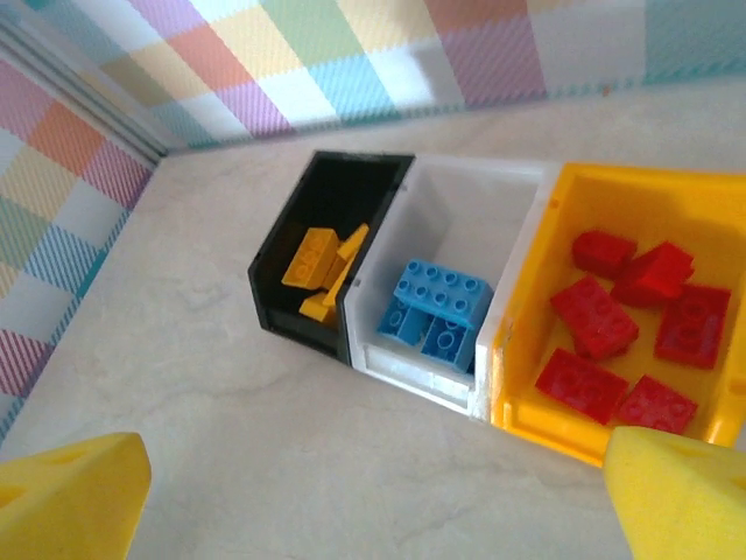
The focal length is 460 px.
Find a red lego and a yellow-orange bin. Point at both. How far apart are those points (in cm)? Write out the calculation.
Red lego: pixel (571, 379), depth ~ 29.9 cm
Yellow-orange bin: pixel (695, 210), depth ~ 28.2 cm
Gap in the image plane ~ 12.9 cm
Depth gap = 29.9 - 28.2 = 1.7 cm
Total distance = sqrt(gap in the image plane**2 + depth gap**2) = sqrt(12.9**2 + 1.7**2) = 13.0 cm
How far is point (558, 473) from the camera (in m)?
0.299
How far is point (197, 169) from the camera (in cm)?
72.5
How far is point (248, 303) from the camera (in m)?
0.522
